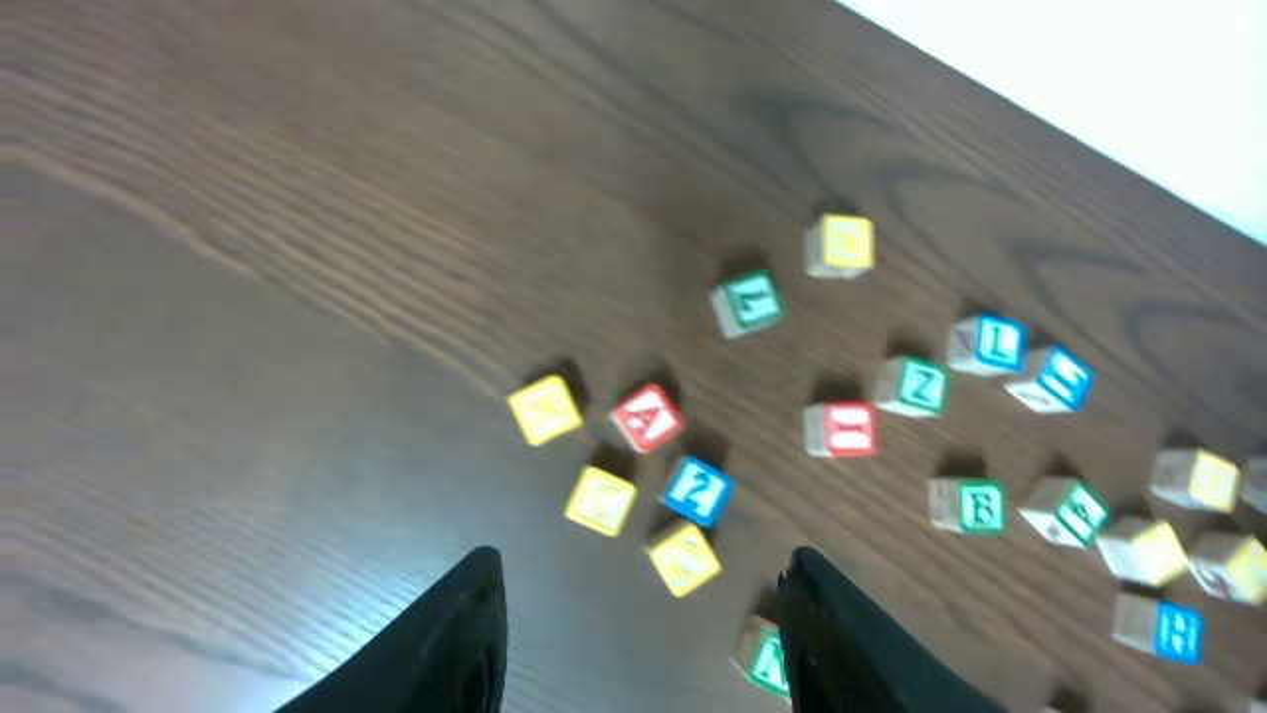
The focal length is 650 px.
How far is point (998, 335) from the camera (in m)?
0.398
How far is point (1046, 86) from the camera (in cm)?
43.7
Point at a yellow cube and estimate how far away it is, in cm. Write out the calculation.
Pixel: (604, 494)
Edges: (575, 490), (628, 513)
Size in the image = sqrt((628 - 575)^2 + (513 - 490)^2) = 58 px
True size: about 3.2 cm
Depth = focal length * true size / size in the image = 650 * 3.2 / 58 = 35.9 cm
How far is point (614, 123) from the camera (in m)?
0.413
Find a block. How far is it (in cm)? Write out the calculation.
Pixel: (680, 551)
Edges: (666, 529), (699, 585)
Size in the image = sqrt((699 - 666)^2 + (585 - 529)^2) = 65 px
True size: about 3.5 cm
Depth = focal length * true size / size in the image = 650 * 3.5 / 65 = 35.0 cm
